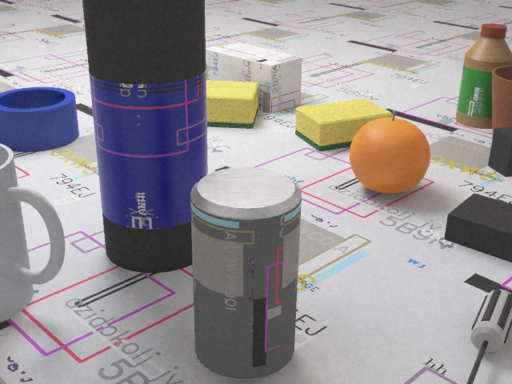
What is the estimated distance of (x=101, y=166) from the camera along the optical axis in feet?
1.701

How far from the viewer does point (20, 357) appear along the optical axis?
44.1cm

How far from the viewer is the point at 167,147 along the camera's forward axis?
495 mm

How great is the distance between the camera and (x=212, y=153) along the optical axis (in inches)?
30.31

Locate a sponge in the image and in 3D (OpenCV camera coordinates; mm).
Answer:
[335, 122], at (91, -79, 770)

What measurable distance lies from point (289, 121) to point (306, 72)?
0.245 m

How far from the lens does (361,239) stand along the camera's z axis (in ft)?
1.939

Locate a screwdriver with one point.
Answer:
(491, 326)

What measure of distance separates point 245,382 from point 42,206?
17.7 centimetres

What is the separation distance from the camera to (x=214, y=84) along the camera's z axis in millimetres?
879

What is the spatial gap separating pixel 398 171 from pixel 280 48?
2.167ft

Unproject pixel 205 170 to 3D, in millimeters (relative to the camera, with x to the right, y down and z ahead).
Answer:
(-40, -17, 535)

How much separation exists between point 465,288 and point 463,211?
87 mm

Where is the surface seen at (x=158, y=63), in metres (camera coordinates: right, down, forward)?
(-0.068, -0.089, 0.466)

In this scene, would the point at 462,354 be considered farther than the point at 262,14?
No

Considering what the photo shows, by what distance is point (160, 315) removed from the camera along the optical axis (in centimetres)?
48.5

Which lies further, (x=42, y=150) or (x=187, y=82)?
(x=42, y=150)

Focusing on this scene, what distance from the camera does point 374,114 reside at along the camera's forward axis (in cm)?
79.1

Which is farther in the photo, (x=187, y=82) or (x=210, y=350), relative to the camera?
(x=187, y=82)
